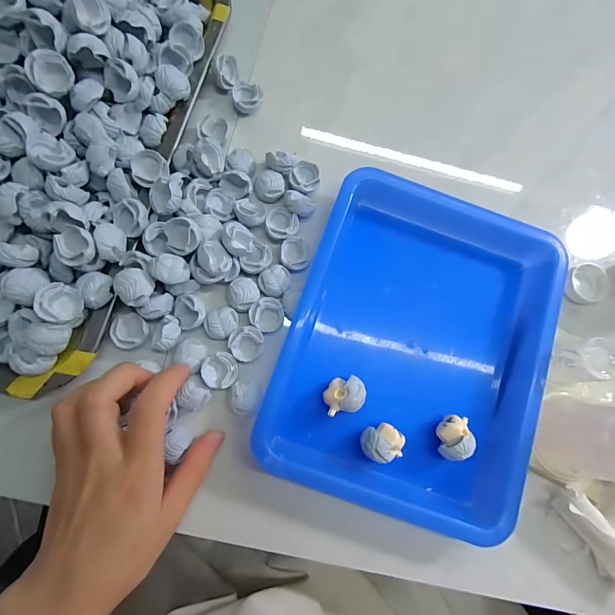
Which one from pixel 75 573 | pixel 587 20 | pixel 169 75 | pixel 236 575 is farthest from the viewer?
pixel 587 20

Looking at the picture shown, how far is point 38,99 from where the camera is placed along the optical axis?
218 mm

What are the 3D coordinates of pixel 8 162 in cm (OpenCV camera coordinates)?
(-18.7, -9.0, 21.8)

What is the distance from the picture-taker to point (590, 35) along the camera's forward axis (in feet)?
1.091

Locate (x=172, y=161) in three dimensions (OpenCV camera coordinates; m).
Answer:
(-0.098, -0.106, 0.254)

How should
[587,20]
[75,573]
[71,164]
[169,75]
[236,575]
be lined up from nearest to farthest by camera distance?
[75,573], [71,164], [169,75], [236,575], [587,20]

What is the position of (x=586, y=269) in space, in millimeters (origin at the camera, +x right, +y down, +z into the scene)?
(222, -30, 279)

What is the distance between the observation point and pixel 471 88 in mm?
305

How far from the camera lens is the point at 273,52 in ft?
0.976

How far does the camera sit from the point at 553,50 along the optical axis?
325 millimetres

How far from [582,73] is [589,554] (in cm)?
40.1

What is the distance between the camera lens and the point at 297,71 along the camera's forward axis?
11.74 inches

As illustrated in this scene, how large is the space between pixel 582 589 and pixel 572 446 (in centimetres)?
10.1

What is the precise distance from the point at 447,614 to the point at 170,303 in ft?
1.136

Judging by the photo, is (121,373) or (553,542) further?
(553,542)

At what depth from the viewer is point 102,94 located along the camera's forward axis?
233mm

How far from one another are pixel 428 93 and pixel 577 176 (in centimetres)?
14.8

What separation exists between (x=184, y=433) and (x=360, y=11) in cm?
38.2

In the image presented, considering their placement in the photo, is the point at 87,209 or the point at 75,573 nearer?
the point at 75,573

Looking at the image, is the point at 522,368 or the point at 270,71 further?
the point at 270,71

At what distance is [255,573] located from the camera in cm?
27.7

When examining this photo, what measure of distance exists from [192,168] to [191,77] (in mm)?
76

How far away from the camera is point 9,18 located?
0.686 ft
